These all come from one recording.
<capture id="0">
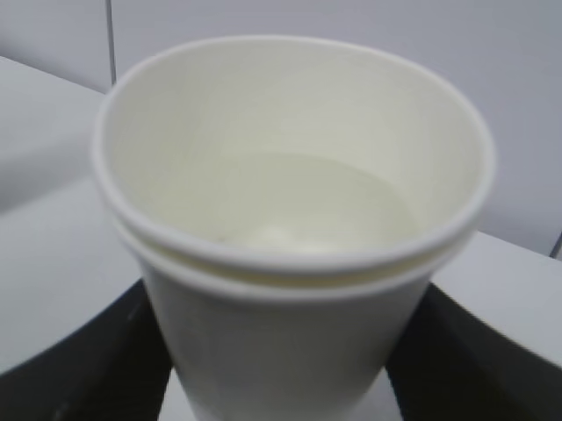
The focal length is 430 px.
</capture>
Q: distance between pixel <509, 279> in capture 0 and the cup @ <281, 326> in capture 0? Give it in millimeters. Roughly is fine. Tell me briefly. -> Straight line: 222 millimetres.
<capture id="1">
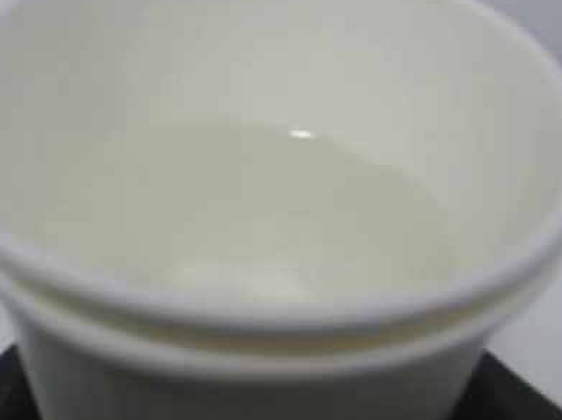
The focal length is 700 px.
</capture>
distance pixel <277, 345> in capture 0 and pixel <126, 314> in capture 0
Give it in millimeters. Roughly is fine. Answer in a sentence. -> I'd say 35 millimetres.
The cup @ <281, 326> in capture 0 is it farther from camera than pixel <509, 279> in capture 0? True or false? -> false
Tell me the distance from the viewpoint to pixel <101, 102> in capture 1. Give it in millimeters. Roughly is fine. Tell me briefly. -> Around 105 millimetres.
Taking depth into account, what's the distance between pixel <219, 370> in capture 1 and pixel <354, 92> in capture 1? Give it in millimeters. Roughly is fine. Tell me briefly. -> Just about 64 millimetres.
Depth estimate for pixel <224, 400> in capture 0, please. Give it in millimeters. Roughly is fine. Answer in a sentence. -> It's about 91 millimetres away.
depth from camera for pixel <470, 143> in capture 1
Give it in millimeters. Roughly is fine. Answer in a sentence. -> Pixel <470, 143> in capture 1 sits about 99 millimetres away.
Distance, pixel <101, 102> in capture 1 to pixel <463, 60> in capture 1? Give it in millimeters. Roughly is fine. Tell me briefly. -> Estimated: 53 millimetres.
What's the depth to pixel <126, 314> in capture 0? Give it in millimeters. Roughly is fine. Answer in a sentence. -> The camera is 87 millimetres from pixel <126, 314> in capture 0.
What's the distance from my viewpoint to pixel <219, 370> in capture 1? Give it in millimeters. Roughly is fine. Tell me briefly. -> About 61 millimetres.
